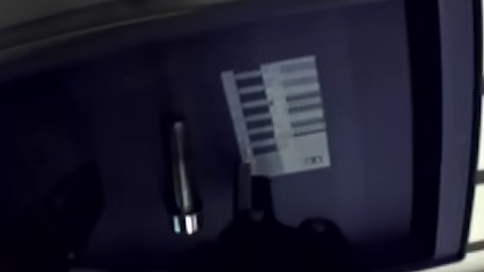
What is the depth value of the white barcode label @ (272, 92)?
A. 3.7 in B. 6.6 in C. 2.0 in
B

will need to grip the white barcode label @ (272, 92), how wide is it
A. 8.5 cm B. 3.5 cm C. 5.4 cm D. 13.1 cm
B

